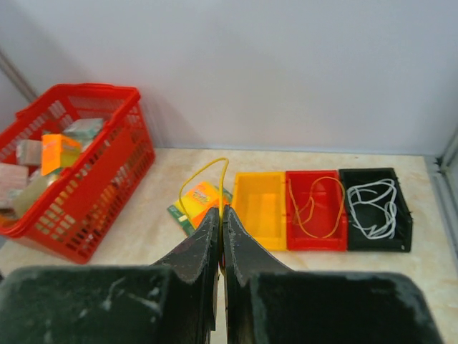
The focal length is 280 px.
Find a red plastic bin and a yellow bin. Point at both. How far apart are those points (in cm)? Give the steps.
Red plastic bin: pixel (326, 191), depth ≈ 67.8 cm
Yellow bin: pixel (258, 201), depth ≈ 72.4 cm
Offset across the image ≈ 16.2 cm
Depth offset = 72.4 − 67.8 = 4.6 cm
Total distance = √(offset across the image² + depth offset²) = √(16.2² + 4.6²) = 16.8 cm
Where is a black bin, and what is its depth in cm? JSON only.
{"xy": [369, 215], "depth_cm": 64.3}
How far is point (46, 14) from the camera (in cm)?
67.4
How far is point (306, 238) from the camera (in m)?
0.59
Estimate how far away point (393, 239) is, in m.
0.56
